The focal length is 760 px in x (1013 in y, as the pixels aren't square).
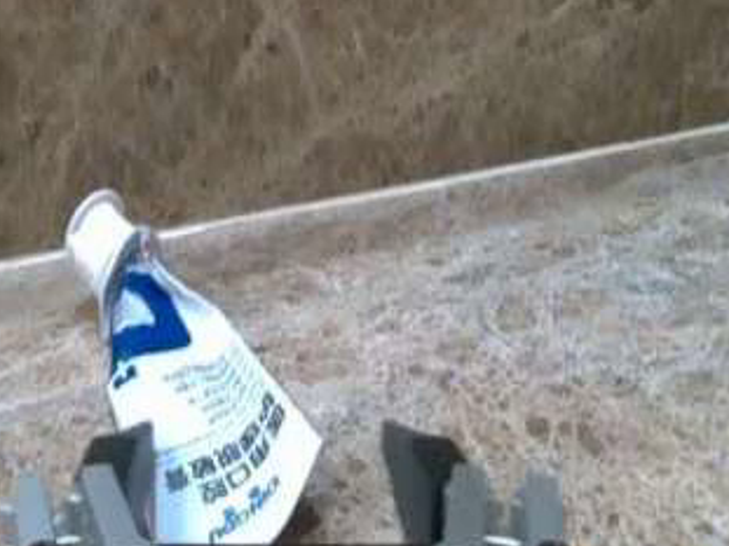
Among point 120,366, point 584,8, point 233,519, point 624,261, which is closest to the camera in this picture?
point 233,519

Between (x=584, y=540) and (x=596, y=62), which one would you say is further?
(x=596, y=62)

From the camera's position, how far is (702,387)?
0.260 meters

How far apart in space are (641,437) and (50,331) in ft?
0.688

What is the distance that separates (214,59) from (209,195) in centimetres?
4.9

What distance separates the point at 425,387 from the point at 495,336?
0.121 ft

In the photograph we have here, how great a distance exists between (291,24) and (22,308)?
15.3 centimetres

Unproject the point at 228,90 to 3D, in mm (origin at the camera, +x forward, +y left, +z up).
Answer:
(347, 63, 63)

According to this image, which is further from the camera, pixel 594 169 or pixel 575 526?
pixel 594 169

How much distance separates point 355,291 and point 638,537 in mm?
130

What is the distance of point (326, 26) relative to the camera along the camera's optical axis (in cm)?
35.3

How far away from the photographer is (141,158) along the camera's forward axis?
1.122ft

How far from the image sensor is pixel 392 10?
14.21 inches

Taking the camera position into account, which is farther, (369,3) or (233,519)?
(369,3)

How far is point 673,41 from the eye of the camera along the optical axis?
1.347 feet

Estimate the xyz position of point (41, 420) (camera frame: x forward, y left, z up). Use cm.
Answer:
(24.8, 10.9, -3.8)

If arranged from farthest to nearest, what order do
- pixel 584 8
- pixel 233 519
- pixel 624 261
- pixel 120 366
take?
pixel 584 8, pixel 624 261, pixel 120 366, pixel 233 519

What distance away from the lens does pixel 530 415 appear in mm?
250

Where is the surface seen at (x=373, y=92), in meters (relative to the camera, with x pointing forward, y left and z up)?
(0.369, -0.003, 0.065)

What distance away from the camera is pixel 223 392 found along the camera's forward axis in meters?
0.242

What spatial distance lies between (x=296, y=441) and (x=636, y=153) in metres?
0.262

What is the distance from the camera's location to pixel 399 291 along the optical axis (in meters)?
0.310

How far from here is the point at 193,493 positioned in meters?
0.214
